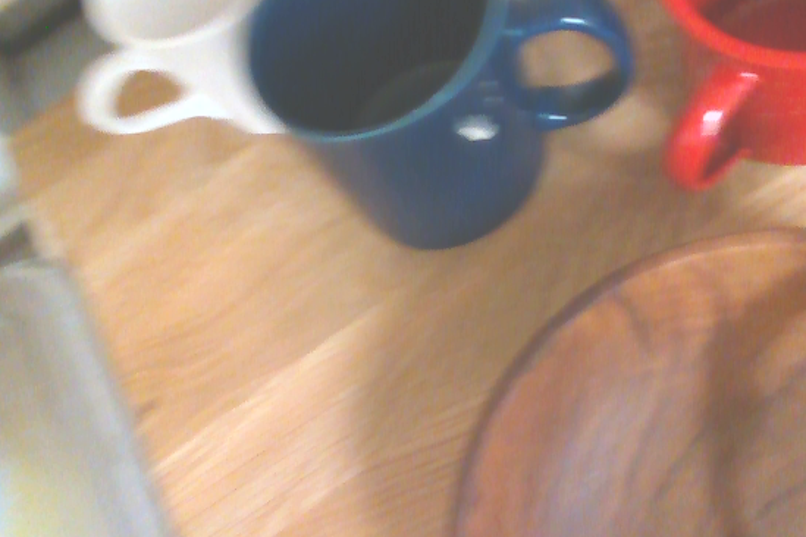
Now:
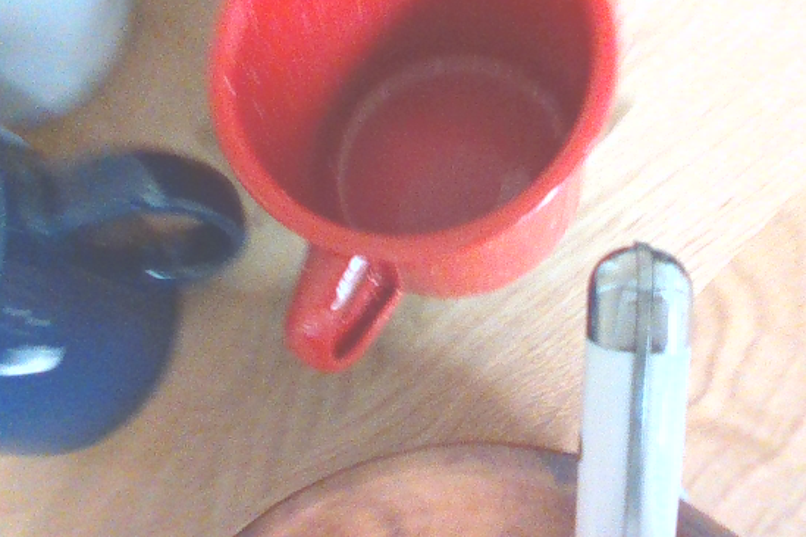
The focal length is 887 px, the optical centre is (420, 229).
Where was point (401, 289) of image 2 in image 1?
[742, 151]
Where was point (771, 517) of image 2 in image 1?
out of view
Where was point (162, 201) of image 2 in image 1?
[595, 21]
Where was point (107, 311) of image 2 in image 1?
[518, 119]
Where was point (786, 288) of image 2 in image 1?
out of view
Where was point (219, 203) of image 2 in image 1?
[624, 41]
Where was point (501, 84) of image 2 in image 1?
out of view
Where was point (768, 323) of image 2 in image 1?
out of view
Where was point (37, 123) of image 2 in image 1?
hidden
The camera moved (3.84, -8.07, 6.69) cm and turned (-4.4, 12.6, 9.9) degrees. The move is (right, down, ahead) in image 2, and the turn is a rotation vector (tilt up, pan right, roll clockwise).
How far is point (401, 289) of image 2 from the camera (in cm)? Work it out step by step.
Match in image 1: (742, 151)
Lens distortion: small
Corrected for the turn = (742, 151) rotated by (4.4, -12.6, -9.9) degrees = (515, 52)
Shift in y = 52 - 289 = -237 px
Pixels from centre = 52 - 229 = -177 px
Depth = (focal length * move down - pixels from centre * move ahead) / shift = (887 * (-8.07) - (-177) * 6.69) / (-237) = (-7158.09 - (-1184.13)) / (-237) = -5973.96 / (-237) = 25.2 cm
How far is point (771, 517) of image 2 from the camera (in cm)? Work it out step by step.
Match in image 1: out of view, so can't triangulate
Depth ~ 23.1 cm
